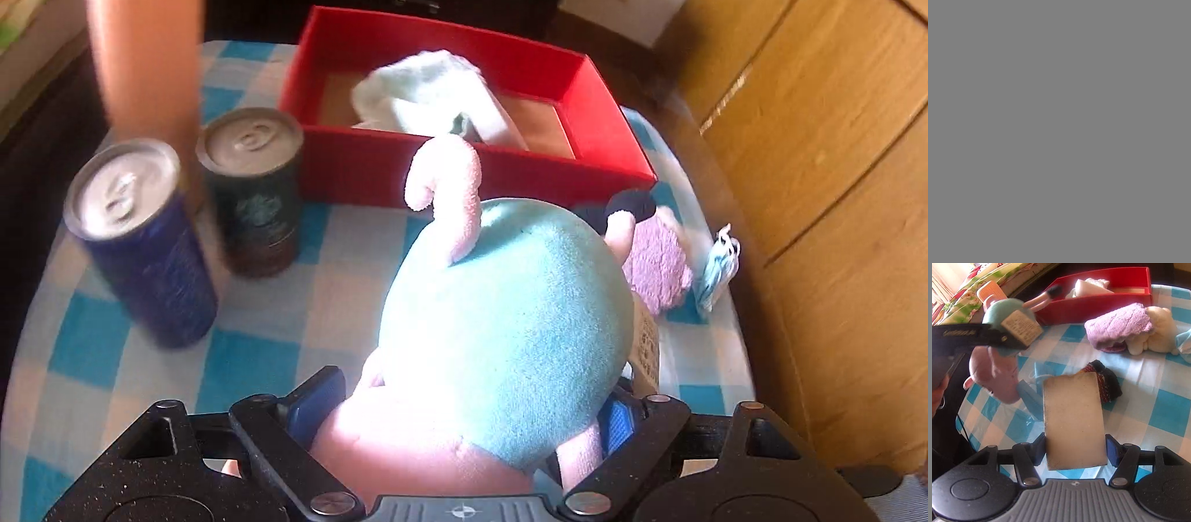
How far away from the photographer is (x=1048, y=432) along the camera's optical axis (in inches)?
4.97

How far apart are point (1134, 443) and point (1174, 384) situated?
10.5 cm

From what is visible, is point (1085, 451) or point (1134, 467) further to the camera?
point (1085, 451)

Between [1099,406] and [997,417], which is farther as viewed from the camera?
[997,417]

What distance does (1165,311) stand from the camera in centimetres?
17.5

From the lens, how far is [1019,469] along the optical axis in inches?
2.54

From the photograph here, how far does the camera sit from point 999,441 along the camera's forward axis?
0.895 feet

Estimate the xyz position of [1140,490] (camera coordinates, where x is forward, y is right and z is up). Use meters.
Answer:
(0.044, 0.030, -0.038)

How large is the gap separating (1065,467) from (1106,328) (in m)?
0.182

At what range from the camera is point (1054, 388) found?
14.1 centimetres

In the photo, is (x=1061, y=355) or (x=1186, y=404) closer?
(x=1186, y=404)

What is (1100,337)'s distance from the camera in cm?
19.1

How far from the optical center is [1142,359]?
215 millimetres

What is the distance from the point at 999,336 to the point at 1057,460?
142 millimetres

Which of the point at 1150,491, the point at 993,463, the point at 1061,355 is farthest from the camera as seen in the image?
the point at 1061,355

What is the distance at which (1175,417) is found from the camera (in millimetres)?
156

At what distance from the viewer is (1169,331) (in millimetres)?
169

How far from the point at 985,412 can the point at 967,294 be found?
0.464 m

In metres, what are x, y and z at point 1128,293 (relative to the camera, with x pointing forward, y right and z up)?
(0.204, 0.111, 0.177)

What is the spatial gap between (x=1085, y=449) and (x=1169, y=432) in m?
0.124

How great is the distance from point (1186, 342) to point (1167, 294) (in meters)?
0.222

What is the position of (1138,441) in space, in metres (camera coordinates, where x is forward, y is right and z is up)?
(0.168, 0.098, -0.062)

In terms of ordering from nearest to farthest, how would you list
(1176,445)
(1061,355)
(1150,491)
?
(1150,491)
(1176,445)
(1061,355)
